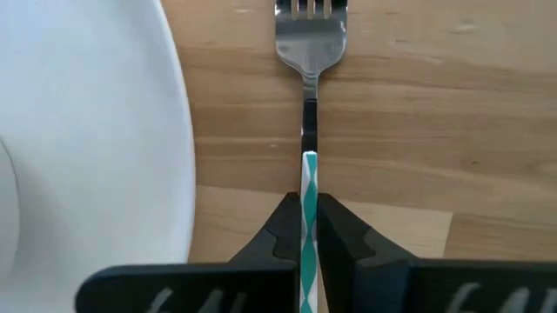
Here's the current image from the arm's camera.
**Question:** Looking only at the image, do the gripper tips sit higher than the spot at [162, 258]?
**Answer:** Yes.

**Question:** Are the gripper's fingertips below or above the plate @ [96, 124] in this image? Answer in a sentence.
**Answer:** The gripper's fingertips appear below the plate @ [96, 124] in the image.

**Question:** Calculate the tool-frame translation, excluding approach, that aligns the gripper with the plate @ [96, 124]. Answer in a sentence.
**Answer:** In the plane perpendicular to the gripper's axis, the tool must move to align with the plate @ [96, 124] by 8.8 centimeters left and 2.8 centimeters up.

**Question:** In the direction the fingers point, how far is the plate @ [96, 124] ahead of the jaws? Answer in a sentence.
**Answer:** The forward distance from the fingertips along the gripper's pointing direction to the plate @ [96, 124] is 1.8 centimeters.

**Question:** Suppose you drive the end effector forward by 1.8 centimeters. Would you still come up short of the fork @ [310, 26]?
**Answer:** No.

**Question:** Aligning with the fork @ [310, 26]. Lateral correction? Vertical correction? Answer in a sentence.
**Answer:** Depth aside, aligning with the fork @ [310, 26] needs a move of 0.2 centimeters left and 6.3 centimeters up.

